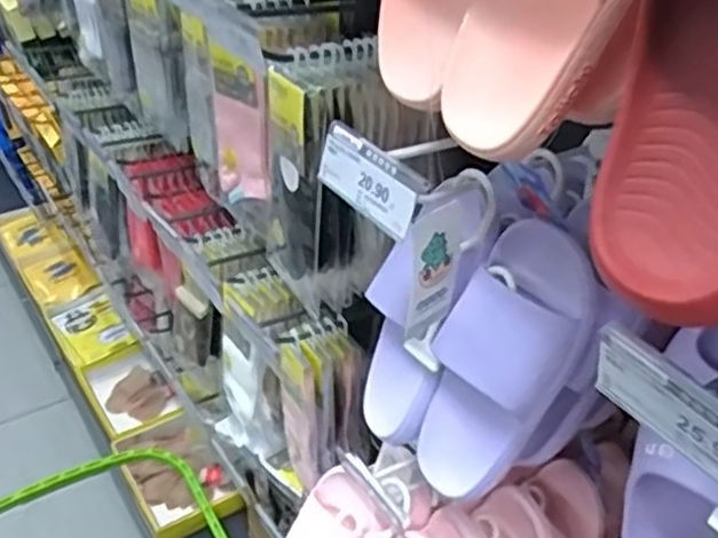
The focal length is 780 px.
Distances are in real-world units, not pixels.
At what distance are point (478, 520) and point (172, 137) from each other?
0.633 metres

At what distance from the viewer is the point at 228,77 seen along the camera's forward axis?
798 mm

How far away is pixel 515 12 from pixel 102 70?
3.336ft

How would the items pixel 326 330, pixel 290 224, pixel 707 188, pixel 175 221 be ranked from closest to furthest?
pixel 707 188 < pixel 290 224 < pixel 326 330 < pixel 175 221

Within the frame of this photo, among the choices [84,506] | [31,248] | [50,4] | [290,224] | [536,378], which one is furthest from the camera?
[31,248]

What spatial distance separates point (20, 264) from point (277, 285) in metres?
1.772

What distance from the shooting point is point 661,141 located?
1.088ft

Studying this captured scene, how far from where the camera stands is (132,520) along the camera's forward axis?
1658mm

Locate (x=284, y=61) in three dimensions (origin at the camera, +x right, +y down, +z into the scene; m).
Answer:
(-0.064, -0.180, 0.680)

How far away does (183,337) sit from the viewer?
1117 millimetres

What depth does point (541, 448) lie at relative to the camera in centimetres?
67.5

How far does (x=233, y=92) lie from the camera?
2.671ft

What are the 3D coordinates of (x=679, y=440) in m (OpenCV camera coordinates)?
(0.145, 0.077, 0.350)

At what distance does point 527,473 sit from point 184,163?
66.5 cm

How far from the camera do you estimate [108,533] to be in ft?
5.400

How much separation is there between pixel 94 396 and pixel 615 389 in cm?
179.1

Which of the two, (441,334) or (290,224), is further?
(290,224)

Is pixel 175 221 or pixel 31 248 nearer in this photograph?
pixel 175 221

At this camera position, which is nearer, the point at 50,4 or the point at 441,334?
the point at 441,334

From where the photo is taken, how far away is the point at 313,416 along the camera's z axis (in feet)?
2.975

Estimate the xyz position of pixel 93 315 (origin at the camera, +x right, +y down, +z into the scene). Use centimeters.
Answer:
(-70.8, 12.4, 210.2)

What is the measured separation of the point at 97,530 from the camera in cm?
164.8

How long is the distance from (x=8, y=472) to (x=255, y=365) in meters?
1.229
